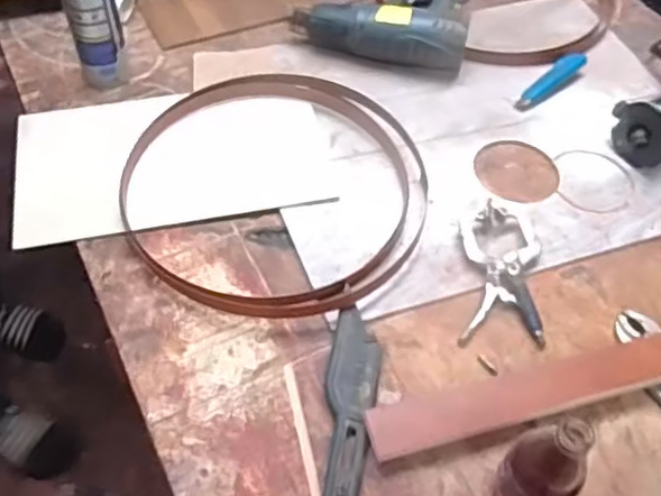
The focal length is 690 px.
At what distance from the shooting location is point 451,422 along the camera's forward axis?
660 millimetres

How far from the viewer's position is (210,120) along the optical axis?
35.93 inches

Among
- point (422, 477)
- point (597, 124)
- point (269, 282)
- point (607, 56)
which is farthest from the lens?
point (607, 56)

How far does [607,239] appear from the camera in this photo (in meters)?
0.833

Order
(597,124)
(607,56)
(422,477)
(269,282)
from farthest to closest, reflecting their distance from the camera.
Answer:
(607,56)
(597,124)
(269,282)
(422,477)

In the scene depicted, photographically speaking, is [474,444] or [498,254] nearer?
[474,444]

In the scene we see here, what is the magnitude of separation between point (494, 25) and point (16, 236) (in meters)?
0.763

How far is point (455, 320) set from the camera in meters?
0.760

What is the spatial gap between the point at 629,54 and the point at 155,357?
84.0 centimetres

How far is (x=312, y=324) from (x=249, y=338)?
6.9 cm

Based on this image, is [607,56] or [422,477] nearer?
[422,477]

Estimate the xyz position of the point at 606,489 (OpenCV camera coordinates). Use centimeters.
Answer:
(26.1, 22.9, 65.1)

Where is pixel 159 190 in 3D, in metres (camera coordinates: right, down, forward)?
(-0.207, -0.070, 0.836)

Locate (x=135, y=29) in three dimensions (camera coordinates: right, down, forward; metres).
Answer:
(-0.294, -0.328, 1.034)

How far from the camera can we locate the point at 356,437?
0.665 m

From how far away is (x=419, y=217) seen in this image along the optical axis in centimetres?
83.4

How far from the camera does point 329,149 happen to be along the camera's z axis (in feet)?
2.982

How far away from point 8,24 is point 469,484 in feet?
3.007

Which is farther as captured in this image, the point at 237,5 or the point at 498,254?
the point at 237,5

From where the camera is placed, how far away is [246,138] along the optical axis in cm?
90.6

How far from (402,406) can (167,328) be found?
0.861 feet

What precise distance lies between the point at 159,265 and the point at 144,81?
328mm

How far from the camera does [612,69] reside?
1038 millimetres
